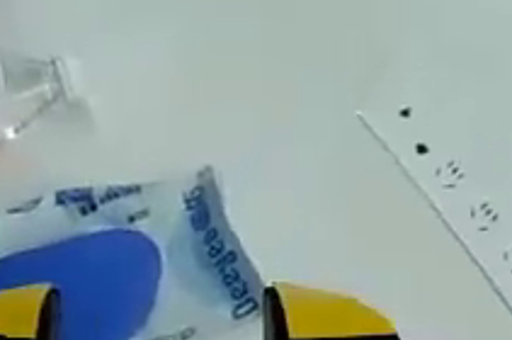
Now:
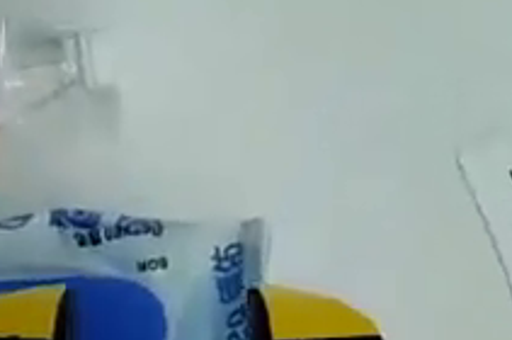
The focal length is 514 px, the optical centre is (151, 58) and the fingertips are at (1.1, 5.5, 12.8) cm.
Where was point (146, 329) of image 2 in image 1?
[144, 261]
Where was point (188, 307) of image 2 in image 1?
[172, 240]
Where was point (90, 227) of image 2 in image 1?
[87, 199]
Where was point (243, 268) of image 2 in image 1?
[207, 203]
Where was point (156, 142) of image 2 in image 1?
[123, 132]
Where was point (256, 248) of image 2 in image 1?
[213, 186]
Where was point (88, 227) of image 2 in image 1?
[85, 199]
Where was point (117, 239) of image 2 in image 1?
[109, 202]
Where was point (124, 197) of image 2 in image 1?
[109, 172]
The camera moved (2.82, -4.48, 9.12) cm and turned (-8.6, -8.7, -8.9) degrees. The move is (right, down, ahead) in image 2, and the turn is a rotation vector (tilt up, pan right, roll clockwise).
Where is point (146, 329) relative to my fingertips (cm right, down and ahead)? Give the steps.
In image 1: (144, 261)
Lens distortion: too large to triangulate
Depth ~ 20.5 cm
Right of the camera ~ -0.2 cm
Down from the camera ~ 12.0 cm
Offset = (right, down, depth) - fingertips = (-0.2, 12.0, 20.5) - (1.1, 5.5, 12.8) = (-1.3, 6.5, 7.7) cm
Is that point where the fingertips would close? no
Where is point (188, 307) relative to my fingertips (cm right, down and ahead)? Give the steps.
In image 1: (172, 240)
Lens distortion: too large to triangulate
Depth ~ 21.2 cm
Right of the camera ~ 1.7 cm
Down from the camera ~ 11.2 cm
Offset = (right, down, depth) - fingertips = (1.7, 11.2, 21.2) - (1.1, 5.5, 12.8) = (0.6, 5.7, 8.4) cm
Is that point where the fingertips would close? no
